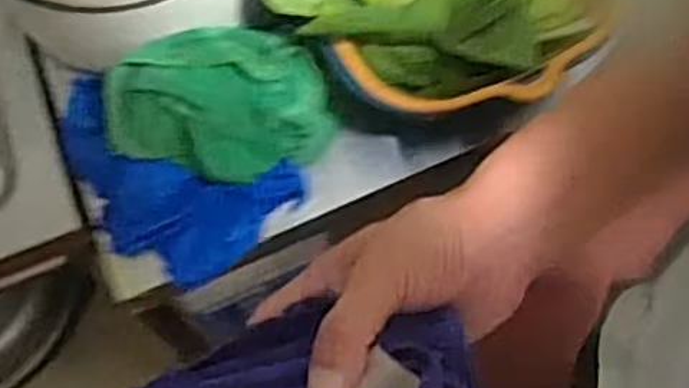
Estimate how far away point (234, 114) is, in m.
0.649
